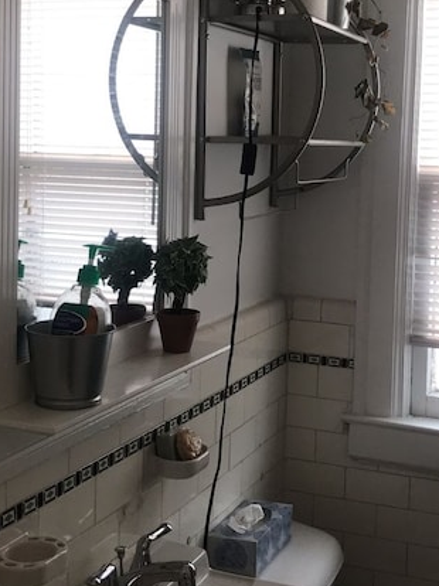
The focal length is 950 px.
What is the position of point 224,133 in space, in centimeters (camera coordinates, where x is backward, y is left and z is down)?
(-209, -1, -35)

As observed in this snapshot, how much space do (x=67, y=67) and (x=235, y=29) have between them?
670 mm

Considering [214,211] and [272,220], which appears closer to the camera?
[214,211]

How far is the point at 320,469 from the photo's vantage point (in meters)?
2.61

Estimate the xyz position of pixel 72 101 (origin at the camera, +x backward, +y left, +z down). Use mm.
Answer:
(-1511, 234, -306)

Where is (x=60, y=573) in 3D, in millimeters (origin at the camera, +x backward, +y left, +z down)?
(-1381, 222, 390)

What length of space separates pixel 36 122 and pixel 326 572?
1.29 meters

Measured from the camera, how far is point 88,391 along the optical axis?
139cm

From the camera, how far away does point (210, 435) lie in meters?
2.12

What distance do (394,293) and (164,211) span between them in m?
0.88

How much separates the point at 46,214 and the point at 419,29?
1325mm

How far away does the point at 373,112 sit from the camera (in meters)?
2.26

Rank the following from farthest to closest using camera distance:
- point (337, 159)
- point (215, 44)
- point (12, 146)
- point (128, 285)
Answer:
point (337, 159) > point (215, 44) > point (128, 285) > point (12, 146)

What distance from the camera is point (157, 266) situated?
1.68 metres

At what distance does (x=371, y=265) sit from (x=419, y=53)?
562 mm

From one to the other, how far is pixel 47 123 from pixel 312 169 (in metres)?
1.16

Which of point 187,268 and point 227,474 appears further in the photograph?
point 227,474

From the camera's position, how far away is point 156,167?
177cm

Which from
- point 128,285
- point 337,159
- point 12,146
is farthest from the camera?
point 337,159

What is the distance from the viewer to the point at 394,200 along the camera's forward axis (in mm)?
2434

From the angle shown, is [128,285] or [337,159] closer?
[128,285]

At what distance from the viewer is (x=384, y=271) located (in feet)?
8.12

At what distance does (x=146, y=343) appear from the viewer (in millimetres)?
1761
